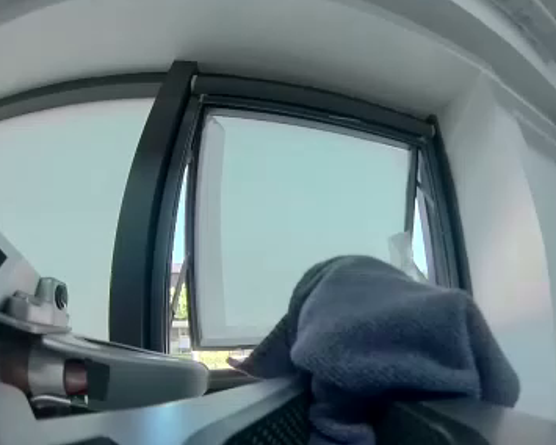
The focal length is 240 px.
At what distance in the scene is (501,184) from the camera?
0.475 metres

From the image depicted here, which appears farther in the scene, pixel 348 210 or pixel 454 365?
pixel 348 210

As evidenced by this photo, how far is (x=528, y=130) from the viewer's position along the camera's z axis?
1.660 feet

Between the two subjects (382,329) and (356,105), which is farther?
(356,105)

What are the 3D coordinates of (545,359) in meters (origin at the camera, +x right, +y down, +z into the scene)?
(0.594, 0.304, 0.258)

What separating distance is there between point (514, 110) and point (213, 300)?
3.953 feet

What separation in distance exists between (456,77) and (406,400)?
38.37 inches

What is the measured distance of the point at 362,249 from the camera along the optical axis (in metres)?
0.838

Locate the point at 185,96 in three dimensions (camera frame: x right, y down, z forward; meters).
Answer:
(-0.274, -0.358, 0.662)

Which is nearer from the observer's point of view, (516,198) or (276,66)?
(516,198)

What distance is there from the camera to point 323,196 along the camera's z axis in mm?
832

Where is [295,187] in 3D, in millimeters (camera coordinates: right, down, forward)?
(57, -122, 822)

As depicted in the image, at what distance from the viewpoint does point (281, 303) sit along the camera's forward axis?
0.793 m

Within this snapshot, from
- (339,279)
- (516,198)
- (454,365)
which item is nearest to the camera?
(454,365)

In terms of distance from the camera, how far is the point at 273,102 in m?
0.715

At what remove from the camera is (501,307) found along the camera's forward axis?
1.384 feet

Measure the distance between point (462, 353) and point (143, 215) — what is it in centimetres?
59.3

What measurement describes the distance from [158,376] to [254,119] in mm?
801

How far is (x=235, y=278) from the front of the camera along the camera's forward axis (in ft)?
2.562

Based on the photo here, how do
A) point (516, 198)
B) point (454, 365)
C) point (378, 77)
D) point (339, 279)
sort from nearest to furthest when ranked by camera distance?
1. point (454, 365)
2. point (339, 279)
3. point (516, 198)
4. point (378, 77)

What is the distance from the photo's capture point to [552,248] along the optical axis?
33.6 cm

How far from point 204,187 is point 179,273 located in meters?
0.277

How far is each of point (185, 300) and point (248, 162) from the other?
0.485 m
